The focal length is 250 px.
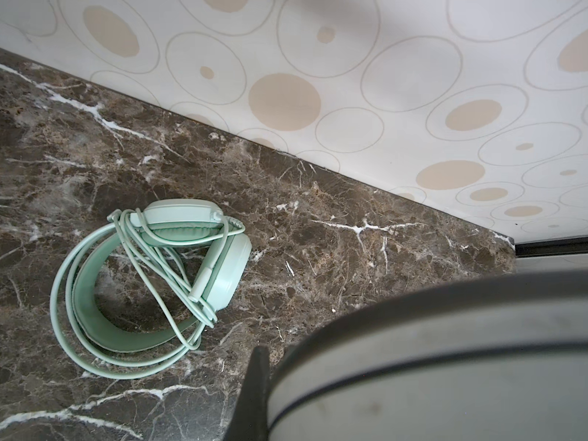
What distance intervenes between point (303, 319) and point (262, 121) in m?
0.307

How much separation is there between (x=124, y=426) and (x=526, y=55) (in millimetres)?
580

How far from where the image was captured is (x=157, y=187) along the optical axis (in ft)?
1.143

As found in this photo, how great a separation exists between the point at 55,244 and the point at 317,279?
1.230 ft

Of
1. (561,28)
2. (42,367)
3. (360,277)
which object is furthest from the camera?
(360,277)

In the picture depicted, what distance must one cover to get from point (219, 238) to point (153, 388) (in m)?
0.205

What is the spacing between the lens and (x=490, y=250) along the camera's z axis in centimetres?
64.9

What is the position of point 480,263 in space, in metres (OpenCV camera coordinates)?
(0.439, 0.095, 0.623)

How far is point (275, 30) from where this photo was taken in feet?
0.852

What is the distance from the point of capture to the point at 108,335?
264 mm

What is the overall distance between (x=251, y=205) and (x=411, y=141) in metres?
0.270

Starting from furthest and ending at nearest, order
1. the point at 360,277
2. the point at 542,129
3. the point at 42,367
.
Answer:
1. the point at 360,277
2. the point at 542,129
3. the point at 42,367

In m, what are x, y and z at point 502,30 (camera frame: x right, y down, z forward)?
(0.190, -0.163, 0.242)

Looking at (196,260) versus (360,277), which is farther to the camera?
(360,277)

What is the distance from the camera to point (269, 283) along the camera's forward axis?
0.394m

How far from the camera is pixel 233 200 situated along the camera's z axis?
395mm

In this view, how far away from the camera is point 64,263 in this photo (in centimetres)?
25.6

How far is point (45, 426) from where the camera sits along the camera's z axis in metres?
0.253

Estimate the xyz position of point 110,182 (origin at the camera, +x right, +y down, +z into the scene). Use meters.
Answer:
(-0.257, -0.049, 0.324)

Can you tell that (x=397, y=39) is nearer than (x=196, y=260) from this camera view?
Yes

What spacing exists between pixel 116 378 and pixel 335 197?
41.5cm

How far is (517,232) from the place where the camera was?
0.667 meters

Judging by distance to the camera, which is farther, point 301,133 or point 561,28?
point 301,133
